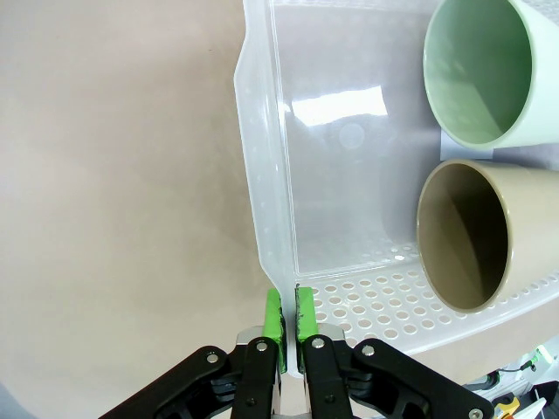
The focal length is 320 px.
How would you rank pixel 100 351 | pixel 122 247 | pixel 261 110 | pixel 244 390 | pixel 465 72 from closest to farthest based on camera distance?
pixel 244 390 < pixel 261 110 < pixel 465 72 < pixel 122 247 < pixel 100 351

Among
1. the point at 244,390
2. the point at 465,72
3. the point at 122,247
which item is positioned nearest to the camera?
the point at 244,390

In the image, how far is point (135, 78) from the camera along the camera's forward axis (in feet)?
0.50

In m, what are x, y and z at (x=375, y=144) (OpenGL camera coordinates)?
(0.057, 0.042, -0.180)

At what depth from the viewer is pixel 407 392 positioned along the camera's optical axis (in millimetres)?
80

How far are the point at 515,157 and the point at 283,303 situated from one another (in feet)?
0.65

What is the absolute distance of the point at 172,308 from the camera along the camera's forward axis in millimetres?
210

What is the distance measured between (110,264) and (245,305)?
0.10 meters

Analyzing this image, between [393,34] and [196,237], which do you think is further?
[196,237]

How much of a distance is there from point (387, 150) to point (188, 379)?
0.16m

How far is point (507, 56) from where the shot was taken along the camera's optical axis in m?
0.14

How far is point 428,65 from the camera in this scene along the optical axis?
15.8 centimetres

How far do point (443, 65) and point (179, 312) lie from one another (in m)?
0.24

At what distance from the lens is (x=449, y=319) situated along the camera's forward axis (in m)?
0.16

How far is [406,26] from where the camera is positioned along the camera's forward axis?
0.506ft

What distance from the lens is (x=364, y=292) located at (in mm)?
185

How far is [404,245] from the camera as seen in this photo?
20.8cm

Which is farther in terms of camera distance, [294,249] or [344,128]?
[294,249]

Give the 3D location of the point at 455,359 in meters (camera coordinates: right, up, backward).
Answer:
(0.184, -0.152, -0.271)

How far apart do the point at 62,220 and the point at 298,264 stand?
0.536ft

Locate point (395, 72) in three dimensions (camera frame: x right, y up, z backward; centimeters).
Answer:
(6.8, 8.3, -16.5)

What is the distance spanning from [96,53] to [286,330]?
0.585 ft
